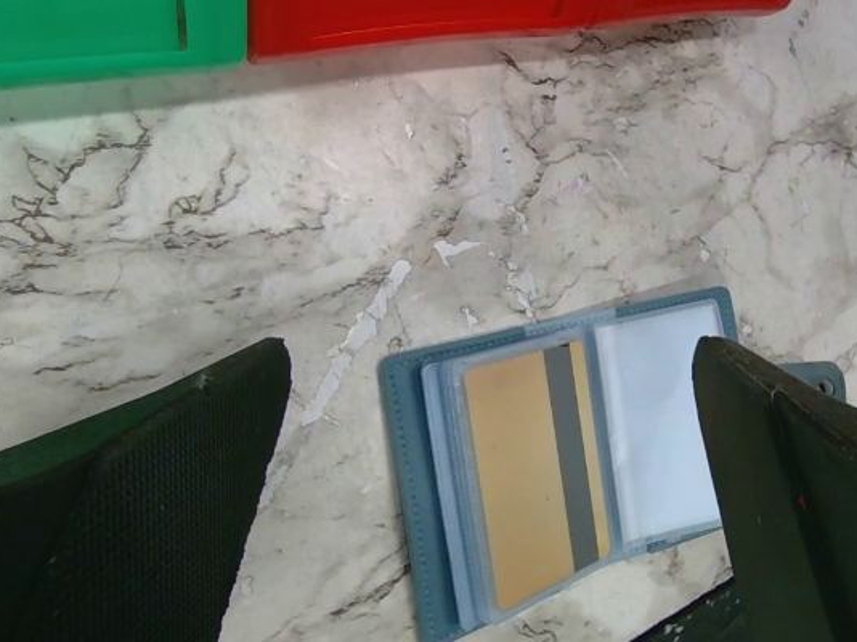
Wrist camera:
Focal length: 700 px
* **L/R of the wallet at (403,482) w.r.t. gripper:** left
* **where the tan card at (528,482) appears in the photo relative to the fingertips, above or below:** below
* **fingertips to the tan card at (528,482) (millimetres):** 117
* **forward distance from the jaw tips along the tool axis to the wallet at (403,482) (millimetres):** 12
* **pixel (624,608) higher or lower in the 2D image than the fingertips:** lower
